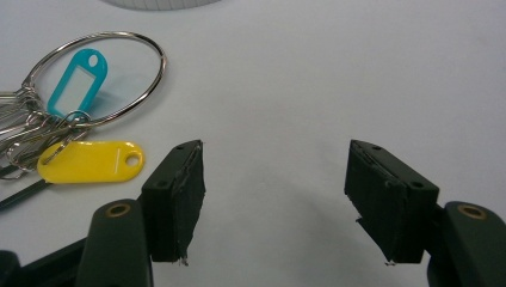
The real-world length of the yellow tag at (x=90, y=162) comes to approximately 5.0 centimetres.
The teal tag at (x=78, y=80) appears at a camera distance of 14.6 centimetres.
The distance from the camera to the yellow tag at (x=90, y=162) is 12.9 centimetres.
